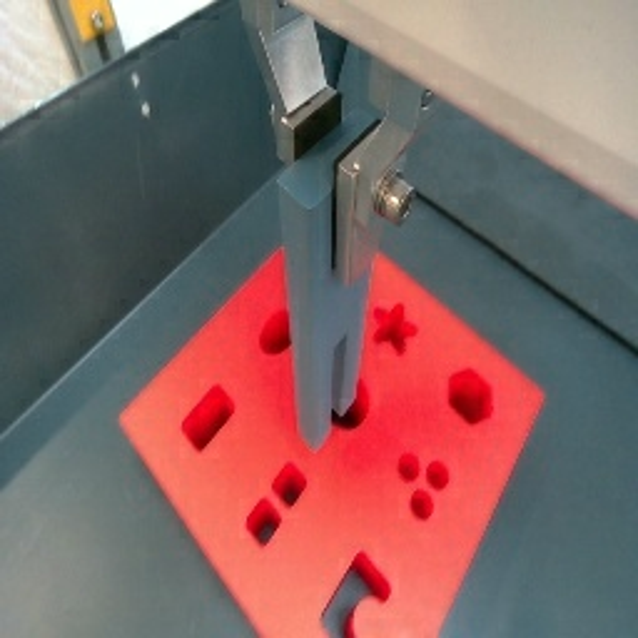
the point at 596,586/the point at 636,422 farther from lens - the point at 636,422
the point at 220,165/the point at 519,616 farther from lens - the point at 220,165
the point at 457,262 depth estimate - 418 mm
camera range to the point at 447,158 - 437 mm
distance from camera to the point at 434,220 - 446 mm
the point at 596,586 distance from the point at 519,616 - 64 mm
